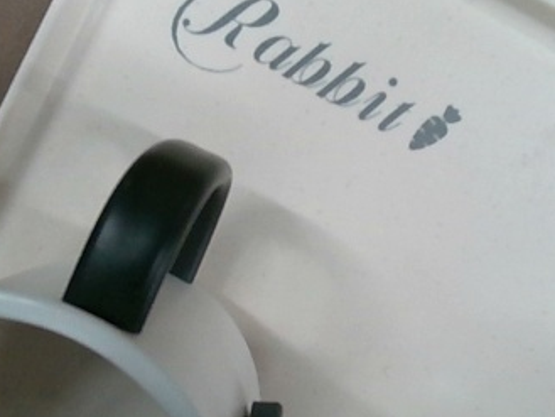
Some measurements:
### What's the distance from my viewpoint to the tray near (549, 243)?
Maybe 7.6 inches.

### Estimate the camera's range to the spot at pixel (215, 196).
6.3 inches or so.

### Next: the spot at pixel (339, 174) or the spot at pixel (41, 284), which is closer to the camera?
The spot at pixel (41, 284) is in front.

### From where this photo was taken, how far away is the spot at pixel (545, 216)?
Roughly 7.6 inches.

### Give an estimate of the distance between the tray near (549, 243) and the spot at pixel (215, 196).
It comes to 4.0 inches.

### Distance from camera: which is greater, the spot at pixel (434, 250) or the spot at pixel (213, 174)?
The spot at pixel (434, 250) is the more distant one.

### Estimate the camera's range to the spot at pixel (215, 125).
The camera is 7.7 inches from the spot at pixel (215, 125).

